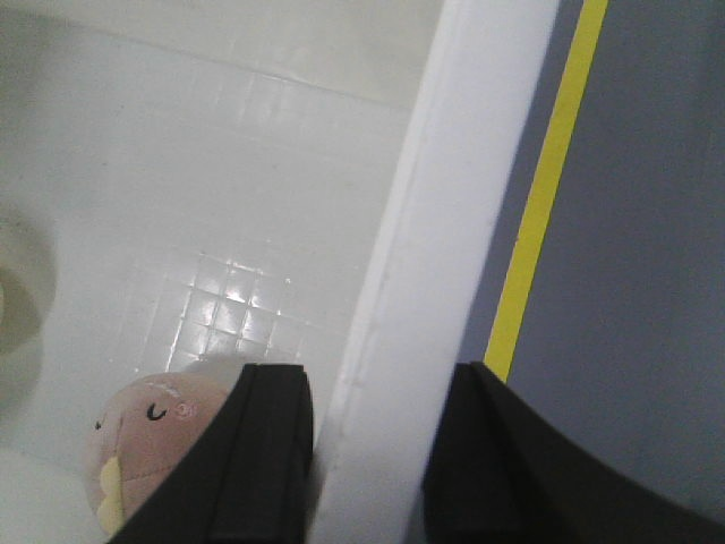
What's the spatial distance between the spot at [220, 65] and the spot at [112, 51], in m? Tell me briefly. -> Between the spot at [220, 65] and the spot at [112, 51], the distance is 0.08 m.
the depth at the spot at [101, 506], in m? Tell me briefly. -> Along the camera's viewing axis, the spot at [101, 506] is 0.25 m out.
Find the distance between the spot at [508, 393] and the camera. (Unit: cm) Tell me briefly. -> Looking through the camera, the spot at [508, 393] is about 10 cm away.
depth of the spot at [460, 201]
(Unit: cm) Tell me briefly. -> The distance from the camera to the spot at [460, 201] is 9 cm.
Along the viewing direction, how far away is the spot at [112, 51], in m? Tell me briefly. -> From the viewpoint of this photo, the spot at [112, 51] is 0.35 m away.
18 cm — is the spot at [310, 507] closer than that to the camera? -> yes
